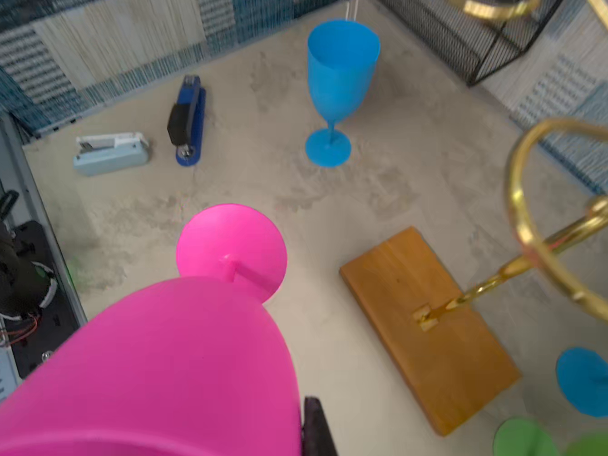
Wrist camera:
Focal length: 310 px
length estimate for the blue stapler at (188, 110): 5.8 in
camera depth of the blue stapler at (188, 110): 18.2 in
